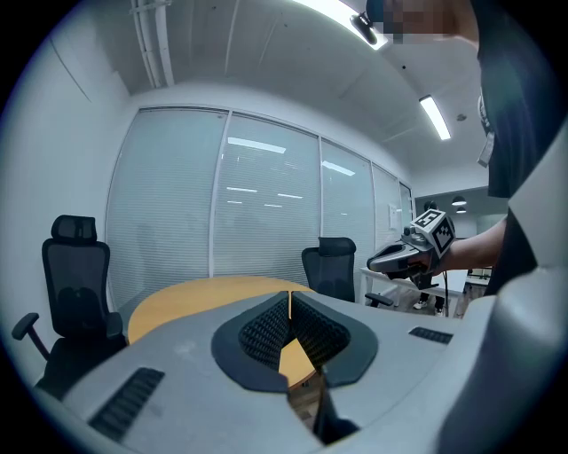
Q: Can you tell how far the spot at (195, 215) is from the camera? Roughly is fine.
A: 98 cm.
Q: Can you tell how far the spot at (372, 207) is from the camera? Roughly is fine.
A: 181 cm.
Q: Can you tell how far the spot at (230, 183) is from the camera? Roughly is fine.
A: 109 cm.
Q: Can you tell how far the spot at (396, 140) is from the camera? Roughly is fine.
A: 219 cm.
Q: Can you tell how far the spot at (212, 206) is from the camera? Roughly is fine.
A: 103 cm.
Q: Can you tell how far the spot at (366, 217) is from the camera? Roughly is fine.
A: 174 cm.
